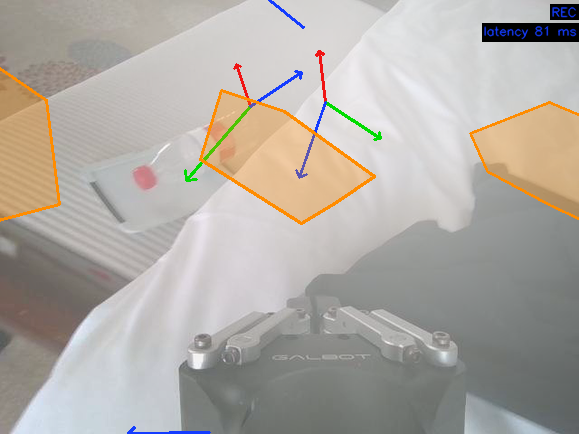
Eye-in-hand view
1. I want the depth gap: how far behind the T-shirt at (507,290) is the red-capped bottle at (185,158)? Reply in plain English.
Subtracting the depth of the T-shirt at (507,290) from that of the red-capped bottle at (185,158) gives 24.6 cm.
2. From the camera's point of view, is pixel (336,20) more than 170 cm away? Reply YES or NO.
NO
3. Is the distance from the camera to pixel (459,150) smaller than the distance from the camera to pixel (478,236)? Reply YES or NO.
NO
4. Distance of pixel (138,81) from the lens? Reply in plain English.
The distance from the camera to pixel (138,81) is 66.5 cm.
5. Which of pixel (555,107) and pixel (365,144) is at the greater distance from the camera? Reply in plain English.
From the camera's viewpoint, the farther of pixel (555,107) and pixel (365,144) is pixel (555,107).
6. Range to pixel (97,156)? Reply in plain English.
The depth of pixel (97,156) is 51.8 cm.
